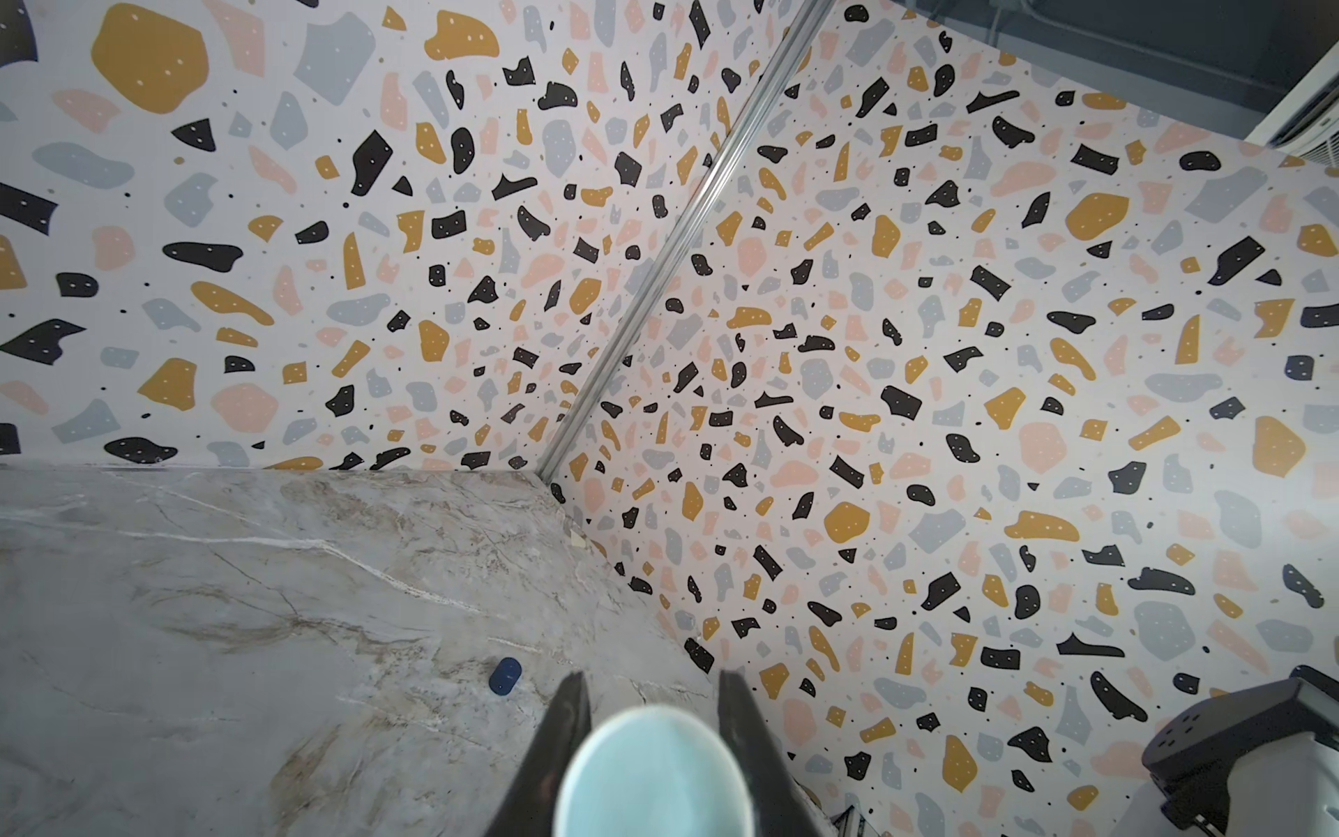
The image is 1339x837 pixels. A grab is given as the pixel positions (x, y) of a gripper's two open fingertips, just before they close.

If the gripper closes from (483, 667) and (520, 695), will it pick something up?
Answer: Yes

